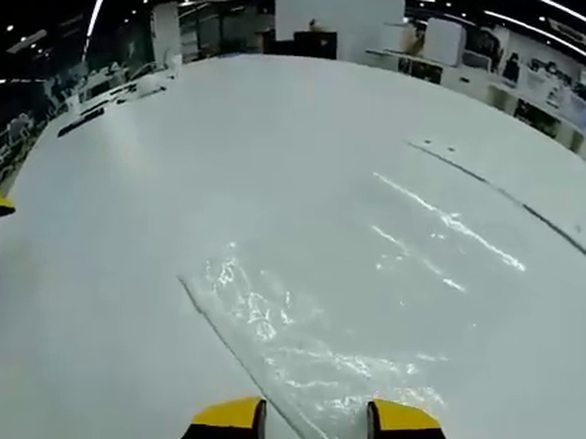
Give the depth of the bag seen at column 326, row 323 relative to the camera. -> 154 mm
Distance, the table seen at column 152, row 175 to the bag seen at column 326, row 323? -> 266 mm
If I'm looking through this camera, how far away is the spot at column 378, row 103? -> 522 mm
